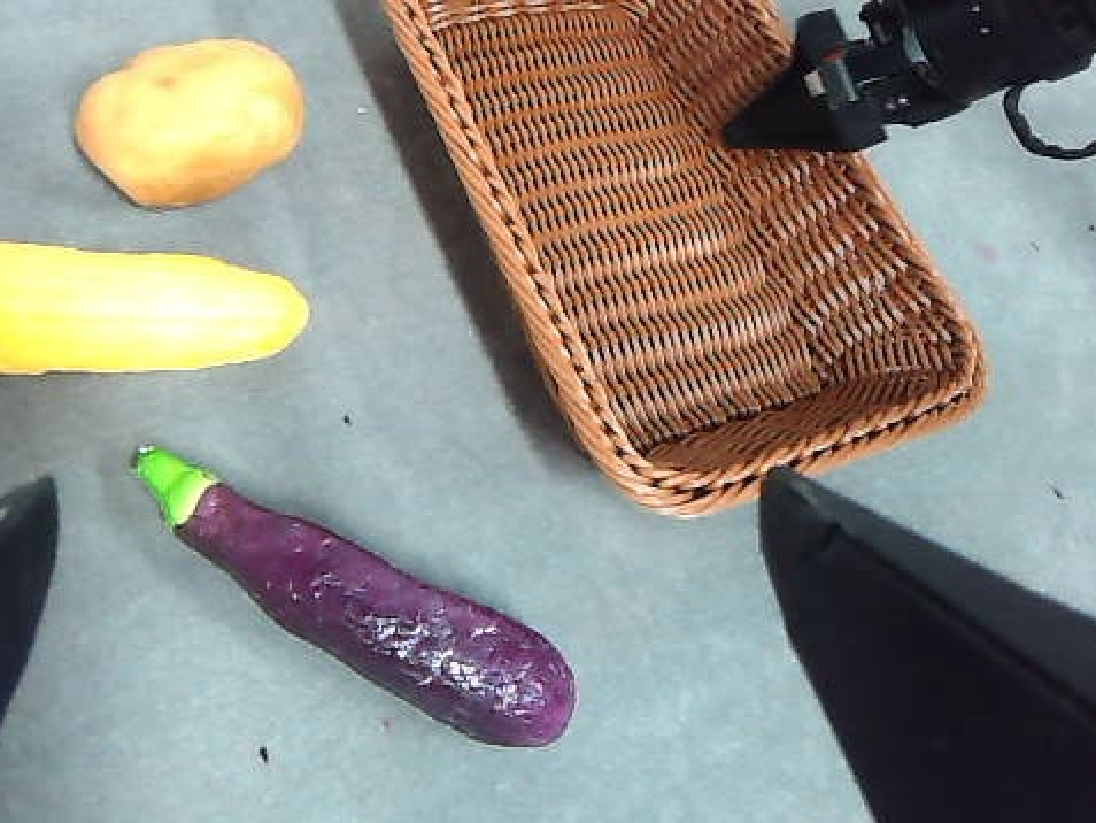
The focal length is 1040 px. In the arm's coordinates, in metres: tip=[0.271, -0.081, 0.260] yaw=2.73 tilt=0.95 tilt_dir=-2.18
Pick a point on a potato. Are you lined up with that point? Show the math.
Potato: pixel (191, 120)
Where the gripper would land if it went straight down: (207, 781)
Gap right in the image ≈ -0.034 m
Gap up in the image ≈ 0.216 m
Image right, in the arm's axes = (cos(yaw), sin(yaw)) = (cos(2.73), sin(2.73)) = (-0.916, 0.400)
Image up, in the arm's axes = (-sin(yaw), cos(yaw)) = (-0.400, -0.916)
Move = gap right × image right + gap up × image up = -0.034 × (-0.916, 0.400) + 0.216 × (-0.400, -0.916) = (-0.055, -0.211) m
Goal = tip + move = (0.271, -0.081) + (-0.055, -0.211) = (0.216, -0.292) m
Distance to move = √((-0.055)² + (-0.211)²) = 0.218 m
Lined up (within 0.02 m)? 0.218 ≥ 0.02, so no
